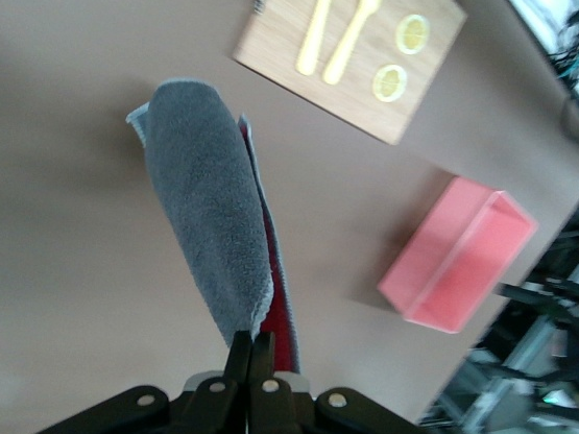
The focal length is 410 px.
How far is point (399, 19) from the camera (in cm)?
59.9
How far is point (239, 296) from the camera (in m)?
0.159
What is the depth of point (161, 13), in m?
0.456
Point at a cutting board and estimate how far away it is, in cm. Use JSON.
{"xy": [273, 35], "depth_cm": 52.3}
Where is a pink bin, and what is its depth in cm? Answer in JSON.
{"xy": [478, 213], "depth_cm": 80.4}
